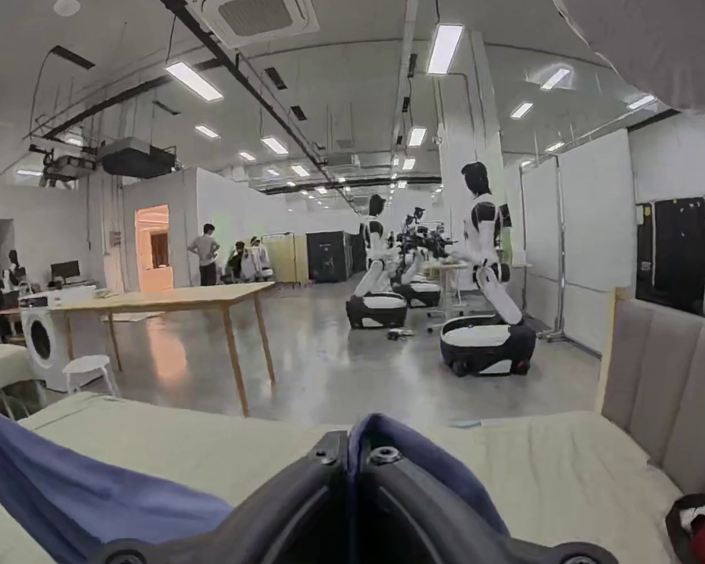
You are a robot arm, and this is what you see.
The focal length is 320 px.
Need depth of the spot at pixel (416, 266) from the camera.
489.9 cm.
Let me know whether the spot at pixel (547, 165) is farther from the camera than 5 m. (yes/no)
No.
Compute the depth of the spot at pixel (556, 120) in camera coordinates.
686.2 cm.
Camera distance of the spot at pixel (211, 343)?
376.5 cm.
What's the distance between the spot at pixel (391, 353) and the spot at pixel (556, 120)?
819.8 cm.
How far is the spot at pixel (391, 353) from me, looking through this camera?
288.0 cm.
